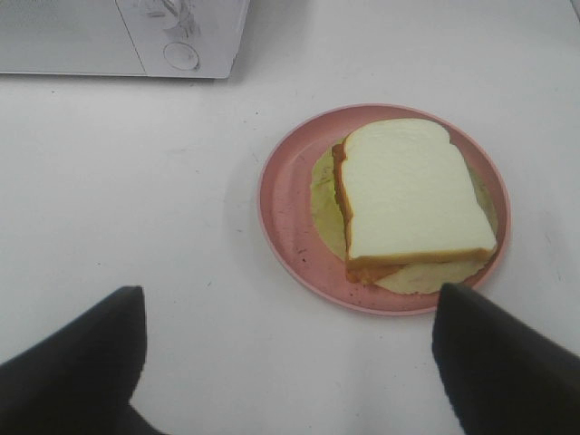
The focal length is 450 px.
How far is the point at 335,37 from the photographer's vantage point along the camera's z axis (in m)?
0.54

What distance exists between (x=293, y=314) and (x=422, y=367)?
103mm

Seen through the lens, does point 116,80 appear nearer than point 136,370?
No

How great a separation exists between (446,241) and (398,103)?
0.652 ft

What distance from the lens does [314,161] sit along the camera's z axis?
0.43 m

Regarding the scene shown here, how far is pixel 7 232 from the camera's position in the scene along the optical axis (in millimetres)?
417

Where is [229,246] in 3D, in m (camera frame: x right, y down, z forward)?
(-0.053, 0.040, 0.398)

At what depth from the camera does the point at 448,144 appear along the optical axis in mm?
383

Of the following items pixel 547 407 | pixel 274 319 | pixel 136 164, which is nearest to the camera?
pixel 547 407

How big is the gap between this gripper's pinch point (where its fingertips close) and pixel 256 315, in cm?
25.0

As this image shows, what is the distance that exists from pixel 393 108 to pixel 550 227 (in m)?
0.17

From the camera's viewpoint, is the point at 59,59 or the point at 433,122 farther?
the point at 59,59

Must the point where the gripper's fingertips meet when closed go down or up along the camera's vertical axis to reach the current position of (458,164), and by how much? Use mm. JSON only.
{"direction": "up", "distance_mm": 60}

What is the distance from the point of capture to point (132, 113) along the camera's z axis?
49.1 centimetres

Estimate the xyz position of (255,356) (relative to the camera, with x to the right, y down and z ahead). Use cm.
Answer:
(-2.6, 11.9, 34.5)

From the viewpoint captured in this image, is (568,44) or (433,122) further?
(568,44)

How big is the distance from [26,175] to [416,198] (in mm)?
373

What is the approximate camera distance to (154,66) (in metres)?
0.48

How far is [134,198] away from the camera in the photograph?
0.43 meters

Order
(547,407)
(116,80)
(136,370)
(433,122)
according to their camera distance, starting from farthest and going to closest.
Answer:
1. (116,80)
2. (433,122)
3. (136,370)
4. (547,407)

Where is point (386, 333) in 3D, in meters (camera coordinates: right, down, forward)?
(0.074, 0.102, 0.349)

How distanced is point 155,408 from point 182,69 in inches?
12.89

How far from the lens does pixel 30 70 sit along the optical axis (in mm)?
505

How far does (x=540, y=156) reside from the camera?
436mm

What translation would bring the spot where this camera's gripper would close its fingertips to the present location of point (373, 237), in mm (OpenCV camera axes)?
(63, -3, 217)

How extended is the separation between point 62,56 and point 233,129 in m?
0.20

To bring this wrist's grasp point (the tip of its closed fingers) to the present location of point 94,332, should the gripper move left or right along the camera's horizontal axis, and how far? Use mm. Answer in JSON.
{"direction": "left", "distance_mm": 39}
